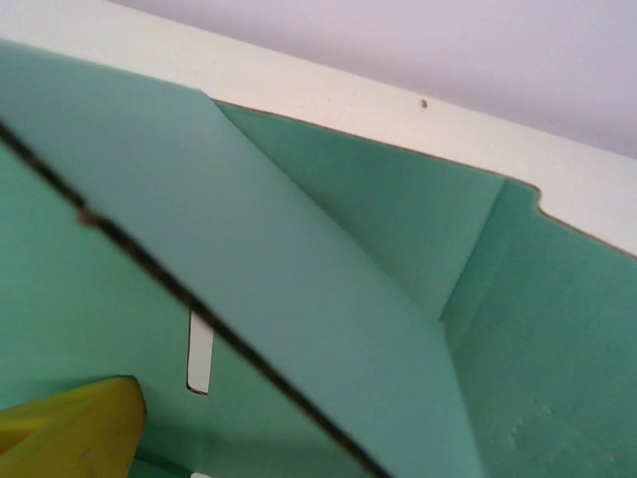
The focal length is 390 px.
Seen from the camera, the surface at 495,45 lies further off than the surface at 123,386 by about 26 cm.
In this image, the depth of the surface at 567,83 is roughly 36 cm.
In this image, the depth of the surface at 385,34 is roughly 35 cm.
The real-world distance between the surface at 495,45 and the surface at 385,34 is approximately 10 cm.
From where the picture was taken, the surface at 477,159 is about 35 cm away.
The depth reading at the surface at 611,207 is 36 cm.
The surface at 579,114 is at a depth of 38 cm.
